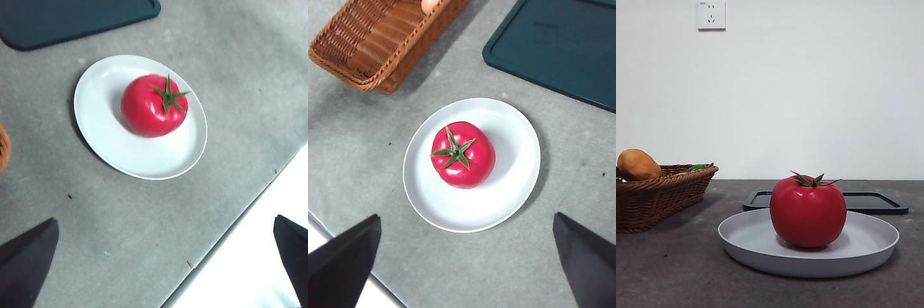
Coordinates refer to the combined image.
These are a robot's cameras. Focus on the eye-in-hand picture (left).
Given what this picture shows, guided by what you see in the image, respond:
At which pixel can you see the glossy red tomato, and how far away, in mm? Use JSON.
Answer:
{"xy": [151, 106], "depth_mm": 340}

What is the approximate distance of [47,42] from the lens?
0.39 meters

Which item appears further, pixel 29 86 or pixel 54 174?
pixel 29 86

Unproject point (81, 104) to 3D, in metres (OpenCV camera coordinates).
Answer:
(-0.089, -0.061, 0.365)

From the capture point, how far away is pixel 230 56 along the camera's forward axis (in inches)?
21.36

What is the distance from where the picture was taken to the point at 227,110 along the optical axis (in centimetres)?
48.2

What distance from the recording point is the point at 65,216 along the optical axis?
315mm

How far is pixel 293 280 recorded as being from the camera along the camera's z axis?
10.4 cm

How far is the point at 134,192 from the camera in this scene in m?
0.36

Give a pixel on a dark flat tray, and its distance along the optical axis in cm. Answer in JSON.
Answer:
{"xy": [60, 19], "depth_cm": 40.9}

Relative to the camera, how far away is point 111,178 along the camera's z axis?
0.35m

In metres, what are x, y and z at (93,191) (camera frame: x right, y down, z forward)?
(-0.069, 0.043, 0.338)

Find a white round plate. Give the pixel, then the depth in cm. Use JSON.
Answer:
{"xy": [105, 134], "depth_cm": 36.9}

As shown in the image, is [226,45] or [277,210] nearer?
[277,210]

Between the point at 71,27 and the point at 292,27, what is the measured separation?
53.2 centimetres

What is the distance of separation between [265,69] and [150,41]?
0.25m

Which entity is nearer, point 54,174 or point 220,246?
point 54,174

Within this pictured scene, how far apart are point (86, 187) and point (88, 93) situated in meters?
0.12

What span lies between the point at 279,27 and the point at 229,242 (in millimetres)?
524

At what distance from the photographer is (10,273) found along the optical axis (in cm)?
9.3
